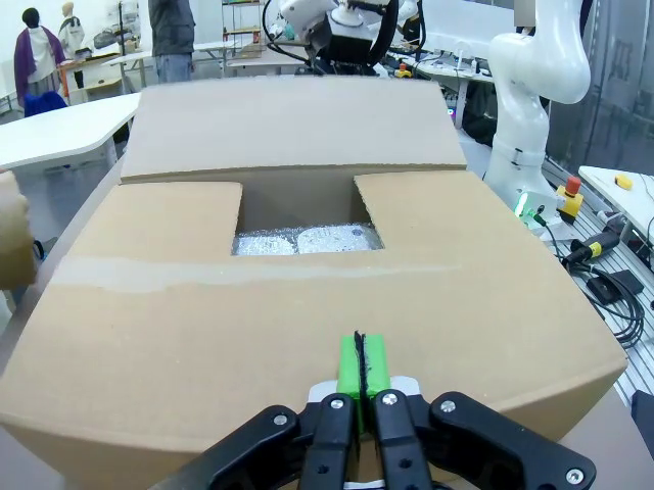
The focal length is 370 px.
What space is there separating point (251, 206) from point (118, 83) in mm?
3552

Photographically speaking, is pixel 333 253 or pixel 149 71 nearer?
pixel 333 253

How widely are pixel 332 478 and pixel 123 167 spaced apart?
335 mm

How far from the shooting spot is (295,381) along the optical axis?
0.505 feet

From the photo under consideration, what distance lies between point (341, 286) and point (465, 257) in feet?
0.29

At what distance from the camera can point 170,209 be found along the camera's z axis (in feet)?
0.91

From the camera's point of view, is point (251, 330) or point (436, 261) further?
point (436, 261)

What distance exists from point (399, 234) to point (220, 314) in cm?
13.2

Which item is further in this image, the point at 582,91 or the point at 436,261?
the point at 582,91

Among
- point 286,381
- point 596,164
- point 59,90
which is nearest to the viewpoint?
point 286,381

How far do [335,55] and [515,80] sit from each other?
0.40 meters

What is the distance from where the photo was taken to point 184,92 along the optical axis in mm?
361

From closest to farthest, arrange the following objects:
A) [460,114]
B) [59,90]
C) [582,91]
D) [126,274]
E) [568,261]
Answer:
[126,274] → [582,91] → [568,261] → [460,114] → [59,90]

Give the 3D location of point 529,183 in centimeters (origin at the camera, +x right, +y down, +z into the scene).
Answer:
(40.5, -13.2, 65.1)

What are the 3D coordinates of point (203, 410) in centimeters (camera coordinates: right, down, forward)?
(-5.1, 6.7, 13.9)

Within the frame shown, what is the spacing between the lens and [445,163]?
347 mm

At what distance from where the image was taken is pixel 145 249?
22.9 cm

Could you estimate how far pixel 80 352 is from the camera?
0.15 metres

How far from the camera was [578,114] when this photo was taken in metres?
2.77

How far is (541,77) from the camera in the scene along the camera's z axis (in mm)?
528

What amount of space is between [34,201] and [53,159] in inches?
89.42

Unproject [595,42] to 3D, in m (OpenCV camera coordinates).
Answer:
(2.462, -1.896, 2.334)

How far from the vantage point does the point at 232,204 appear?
0.29 m
